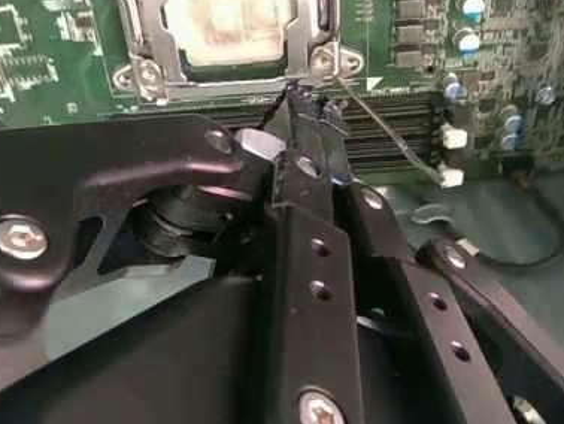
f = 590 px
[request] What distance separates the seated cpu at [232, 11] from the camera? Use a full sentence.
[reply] The seated cpu at [232, 11] has a depth from the camera of 21.5 cm.
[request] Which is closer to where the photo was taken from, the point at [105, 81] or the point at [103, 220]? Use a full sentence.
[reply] Of the two, the point at [105, 81] and the point at [103, 220], the one nearest the camera is the point at [103, 220].
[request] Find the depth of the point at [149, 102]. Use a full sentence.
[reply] From the viewpoint of this photo, the point at [149, 102] is 24.7 cm away.
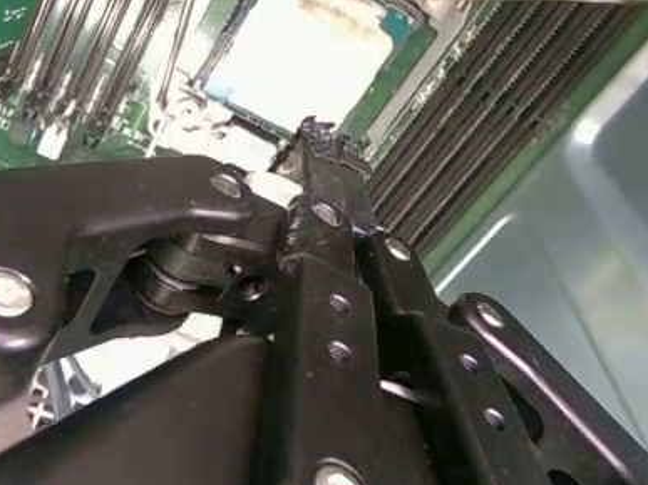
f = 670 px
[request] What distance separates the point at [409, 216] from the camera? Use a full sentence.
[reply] The point at [409, 216] has a depth from the camera of 24.5 cm.
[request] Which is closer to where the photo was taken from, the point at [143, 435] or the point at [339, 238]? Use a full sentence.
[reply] Of the two, the point at [143, 435] and the point at [339, 238], the one nearest the camera is the point at [143, 435].
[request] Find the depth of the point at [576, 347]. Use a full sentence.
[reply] From the viewpoint of this photo, the point at [576, 347] is 19.0 cm away.
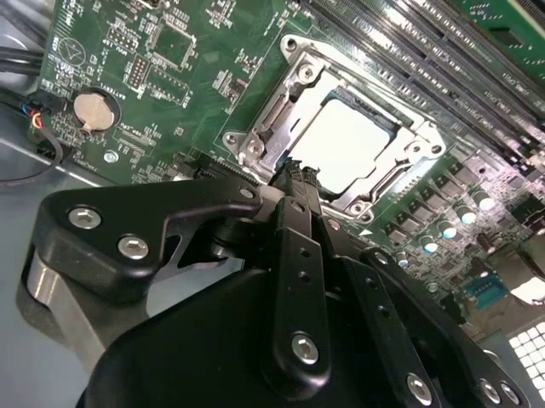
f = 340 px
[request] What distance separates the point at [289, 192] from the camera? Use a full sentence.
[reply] The point at [289, 192] has a depth from the camera of 13.6 cm.
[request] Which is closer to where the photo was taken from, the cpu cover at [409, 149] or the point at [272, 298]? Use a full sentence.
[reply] Of the two, the cpu cover at [409, 149] and the point at [272, 298], the one nearest the camera is the point at [272, 298].
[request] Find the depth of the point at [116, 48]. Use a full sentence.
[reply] From the viewpoint of this photo, the point at [116, 48] is 15.6 cm away.
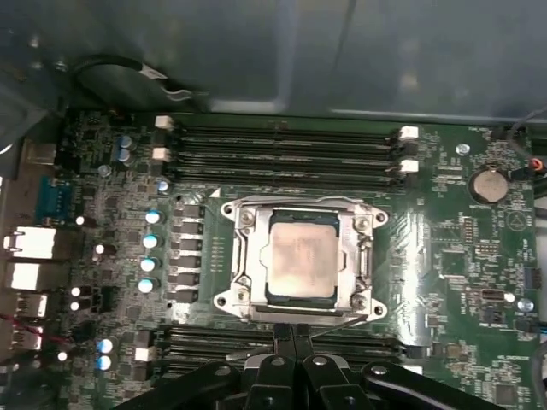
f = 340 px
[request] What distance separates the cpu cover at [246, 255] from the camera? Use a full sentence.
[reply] The cpu cover at [246, 255] has a depth from the camera of 20.3 cm.
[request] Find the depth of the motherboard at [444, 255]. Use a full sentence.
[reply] From the viewpoint of this photo, the motherboard at [444, 255] is 20.5 cm away.
